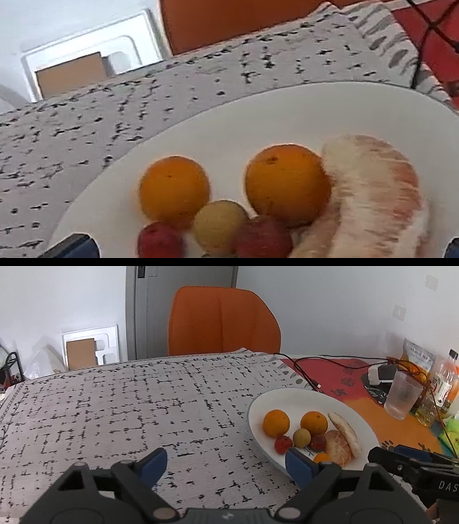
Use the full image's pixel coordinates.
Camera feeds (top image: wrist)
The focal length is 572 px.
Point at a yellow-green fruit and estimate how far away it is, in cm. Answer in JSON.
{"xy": [221, 227], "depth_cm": 26.4}
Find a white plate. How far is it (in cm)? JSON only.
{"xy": [130, 189], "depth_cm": 31.2}
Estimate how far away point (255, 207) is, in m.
0.273
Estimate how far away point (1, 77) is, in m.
1.837
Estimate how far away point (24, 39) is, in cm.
179.4
